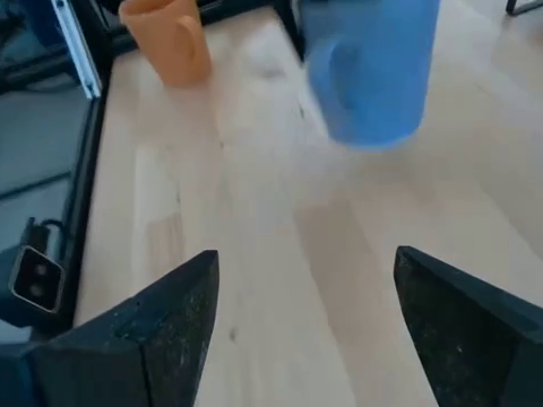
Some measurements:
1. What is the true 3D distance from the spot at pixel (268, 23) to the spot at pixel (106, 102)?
0.251 m
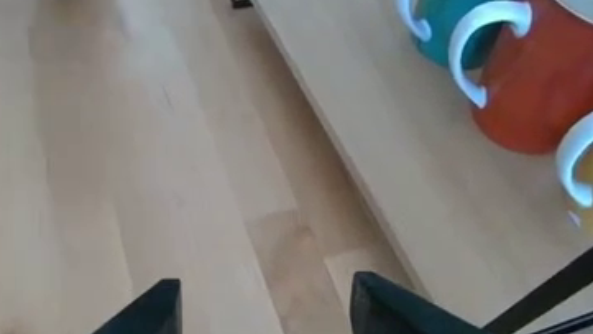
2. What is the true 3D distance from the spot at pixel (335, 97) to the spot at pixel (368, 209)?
0.091 m
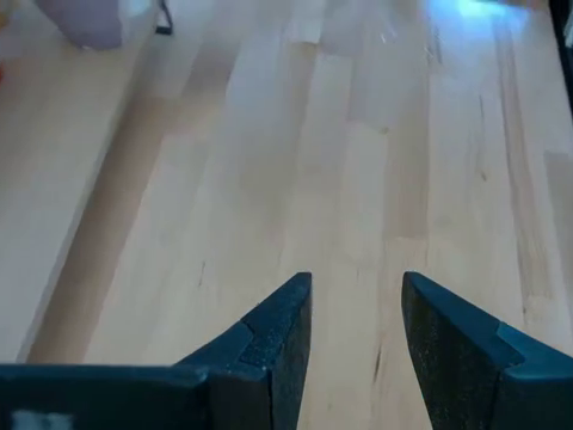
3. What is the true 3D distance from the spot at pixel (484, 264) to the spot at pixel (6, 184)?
0.436 m
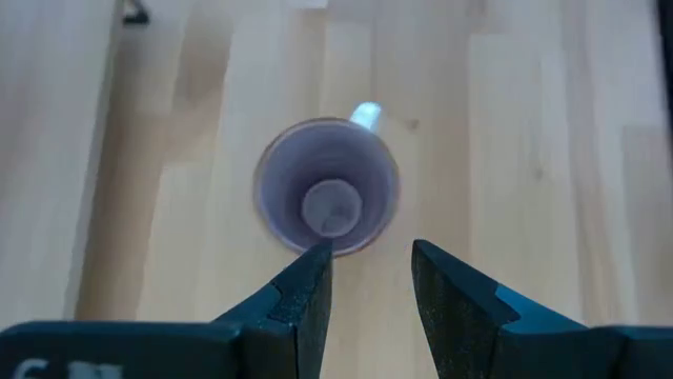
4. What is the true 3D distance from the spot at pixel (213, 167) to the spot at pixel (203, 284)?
0.104 m
